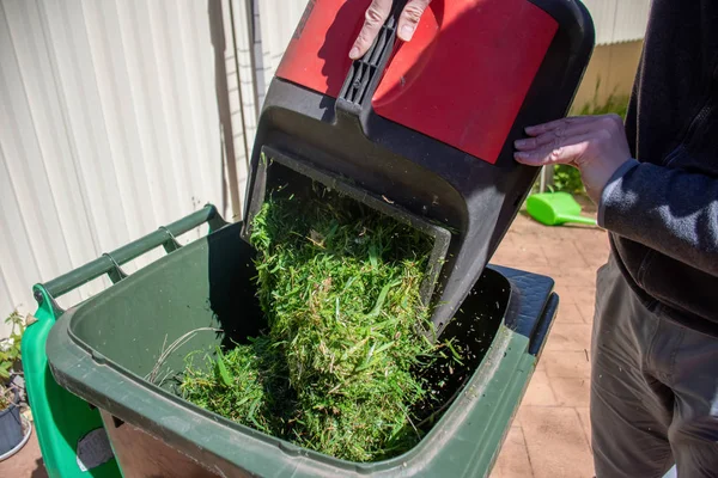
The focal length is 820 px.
Question: The green plastic watering can located at (555, 209) — how wide is it in reality? (in meters) Tell me briefly.
Answer: The green plastic watering can located at (555, 209): about 0.13 metres.

Question: Determine the distance from the bin handle located at (123, 257) to the green plastic watering can located at (555, 209). (in meters) Answer in a sentence.
Answer: It's about 2.05 metres.

